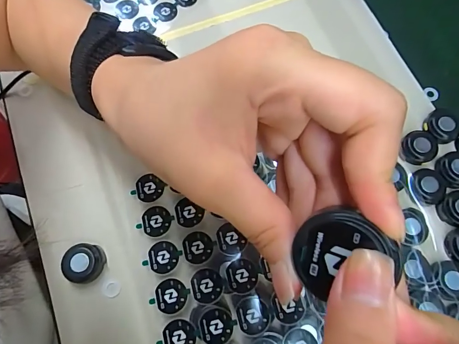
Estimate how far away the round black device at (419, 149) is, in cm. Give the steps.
Endpoints: (400, 148), (438, 148)
True size ≈ 3.3 cm
Apparent size = 438 - 400 = 38 px
Focal length ≈ 330 px
Distance from the camera = focal length × true size / apparent size = 330 × 3.3 / 38 = 28.7 cm
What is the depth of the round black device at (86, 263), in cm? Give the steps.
Endpoints: (61, 262), (106, 262)
True size ≈ 3.5 cm
Apparent size = 106 - 61 = 45 px
Distance from the camera = focal length × true size / apparent size = 330 × 3.5 / 45 = 25.7 cm
